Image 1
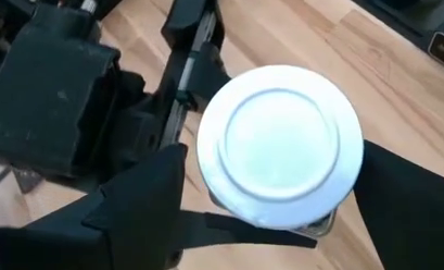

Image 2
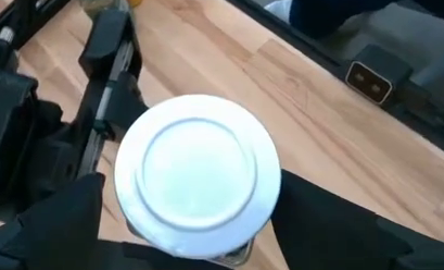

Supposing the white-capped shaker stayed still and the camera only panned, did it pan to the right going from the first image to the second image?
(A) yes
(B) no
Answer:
A
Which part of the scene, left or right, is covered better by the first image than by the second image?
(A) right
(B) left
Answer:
B
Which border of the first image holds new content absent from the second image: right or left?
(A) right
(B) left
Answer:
B
